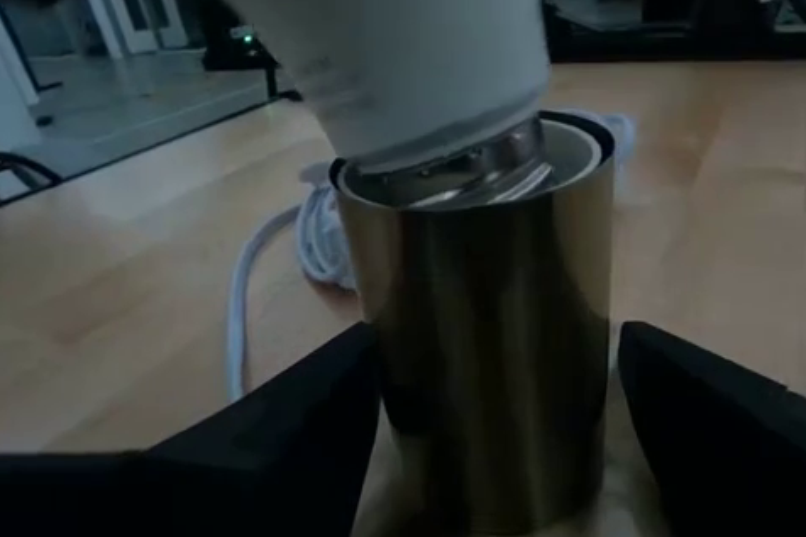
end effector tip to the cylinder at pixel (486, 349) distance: 26 millimetres
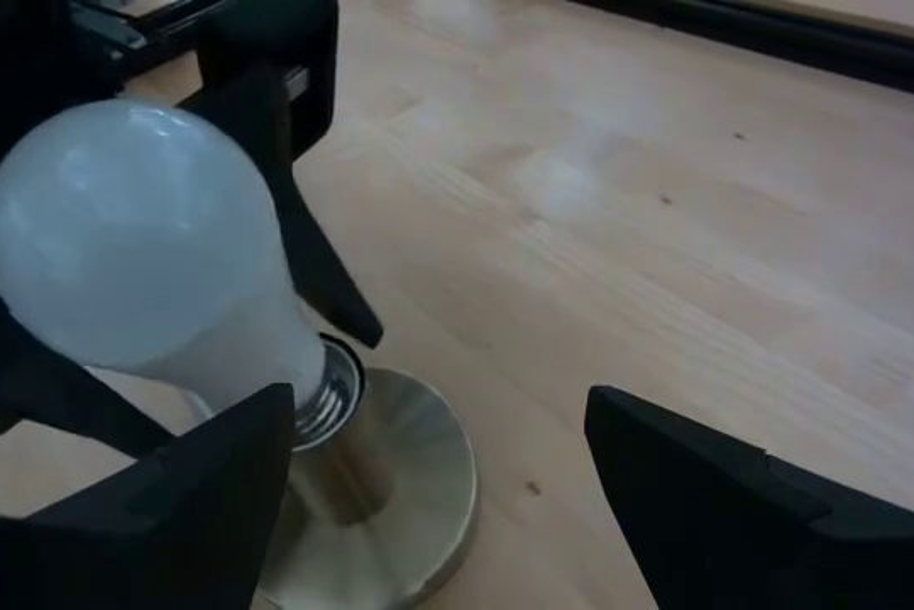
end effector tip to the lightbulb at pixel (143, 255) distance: 61 millimetres
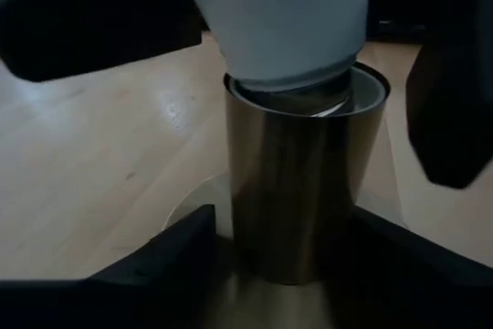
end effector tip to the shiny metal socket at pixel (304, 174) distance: 39 millimetres
